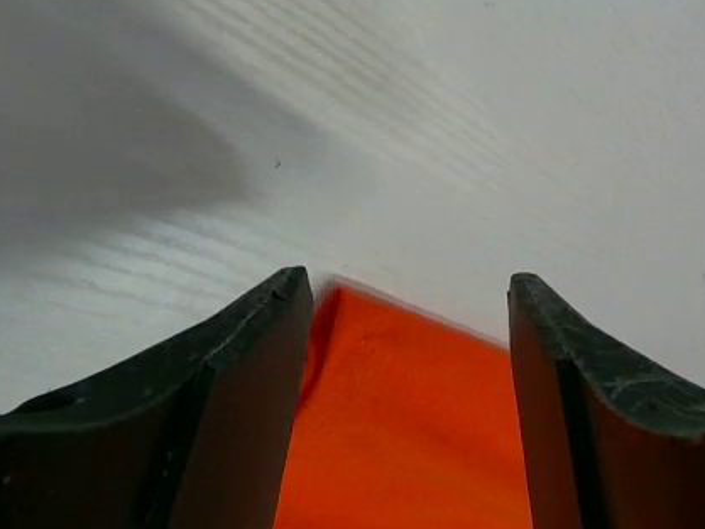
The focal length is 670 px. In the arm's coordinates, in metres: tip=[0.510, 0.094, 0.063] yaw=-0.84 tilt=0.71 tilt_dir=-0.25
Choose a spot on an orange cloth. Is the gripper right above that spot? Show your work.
Orange cloth: at (403, 509)
Going straight down, the gripper lands at: (325, 217)
Error right in the image ≈ 0.020 m
Error up in the image ≈ -0.135 m
Image right, in the arm's axes = (cos(yaw), sin(yaw)) = (cos(-0.84), sin(-0.84)) = (0.667, -0.745)
Image up, in the arm's axes = (-sin(yaw), cos(yaw)) = (0.745, 0.667)
Move = error right * image right + error up * image up = 0.020 * (0.667, -0.745) + (-0.135) * (0.745, 0.667) = (-0.087, -0.105) m
Target = tip + move = (0.510, 0.094) + (-0.087, -0.105) = (0.423, -0.011) m
Distance to move = sqrt((-0.087)^2 + (-0.105)^2) = 0.136 m
Lined up (within 0.02 m)? 0.136 >= 0.02, so no
